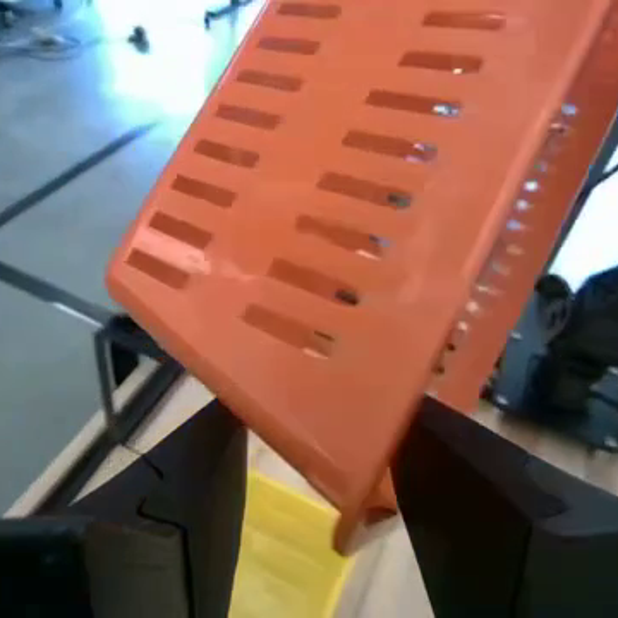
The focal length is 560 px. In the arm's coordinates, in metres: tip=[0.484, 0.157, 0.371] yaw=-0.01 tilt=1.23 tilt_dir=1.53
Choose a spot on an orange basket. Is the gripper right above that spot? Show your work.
Orange basket: pixel (333, 254)
Spot straight below the gripper: (316, 411)
Gap right in the image: about -0.001 m
Gap up in the image: about 0.007 m
Image right, in the arm's axes = (cos(yaw), sin(yaw)) = (cos(-0.01), sin(-0.01)) = (1.000, -0.010)
Image up, in the arm's axes = (-sin(yaw), cos(yaw)) = (0.010, 1.000)
Move = gap right * image right + gap up * image up = -0.001 * (1.000, -0.010) + 0.007 * (0.010, 1.000) = (-0.001, 0.007) m
Goal = tip + move = (0.484, 0.157) + (-0.001, 0.007) = (0.483, 0.164) m
Distance to move = sqrt((-0.001)^2 + 0.007^2) = 0.007 m
Lined up (within 0.02 m)? 0.007 < 0.02, so yes
